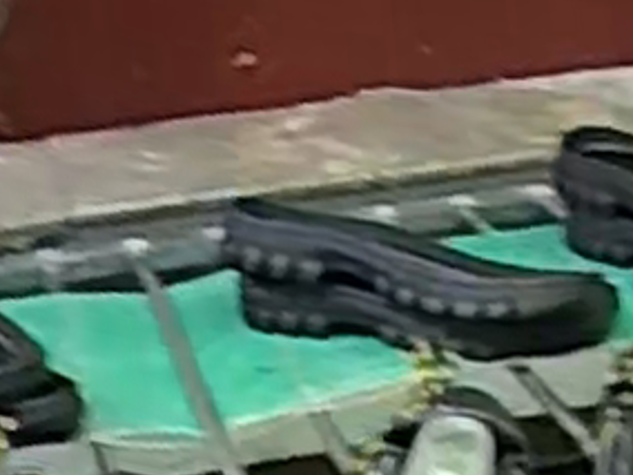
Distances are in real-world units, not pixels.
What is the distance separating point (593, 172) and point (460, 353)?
0.28 metres

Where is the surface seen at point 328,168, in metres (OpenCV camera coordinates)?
(0.011, -0.062, 1.578)

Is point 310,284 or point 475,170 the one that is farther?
point 475,170

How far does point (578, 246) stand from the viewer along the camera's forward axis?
1.41 metres

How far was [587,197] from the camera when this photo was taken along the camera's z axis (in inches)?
54.80

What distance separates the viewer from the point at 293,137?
1648mm

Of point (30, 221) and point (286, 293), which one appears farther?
point (30, 221)

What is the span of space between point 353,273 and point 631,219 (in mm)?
265

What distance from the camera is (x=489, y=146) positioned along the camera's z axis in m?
1.62

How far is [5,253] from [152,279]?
0.479 feet

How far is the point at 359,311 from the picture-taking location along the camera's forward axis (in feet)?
3.98

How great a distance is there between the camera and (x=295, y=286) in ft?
4.03

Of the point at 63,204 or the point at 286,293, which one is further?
the point at 63,204

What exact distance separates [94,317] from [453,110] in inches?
20.02

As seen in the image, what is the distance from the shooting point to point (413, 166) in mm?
1600

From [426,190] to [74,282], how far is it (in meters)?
0.33

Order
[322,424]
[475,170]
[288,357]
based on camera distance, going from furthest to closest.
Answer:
[475,170] > [288,357] > [322,424]

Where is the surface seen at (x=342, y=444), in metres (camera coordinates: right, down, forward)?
(0.017, 0.133, 1.118)

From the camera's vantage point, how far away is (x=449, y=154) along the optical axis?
1631 millimetres

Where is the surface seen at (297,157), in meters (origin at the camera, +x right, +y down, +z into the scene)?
(-0.017, -0.073, 1.594)

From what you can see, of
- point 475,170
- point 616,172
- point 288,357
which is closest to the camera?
point 288,357

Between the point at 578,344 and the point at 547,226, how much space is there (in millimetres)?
287

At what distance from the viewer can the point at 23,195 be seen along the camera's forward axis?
1511 millimetres
